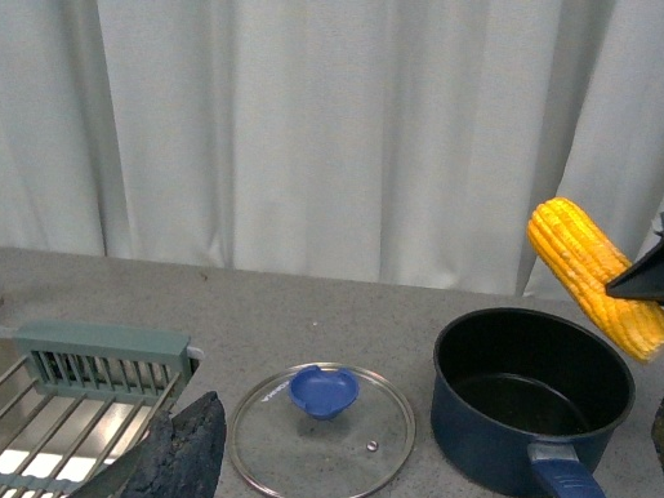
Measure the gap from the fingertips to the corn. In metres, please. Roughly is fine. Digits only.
0.33
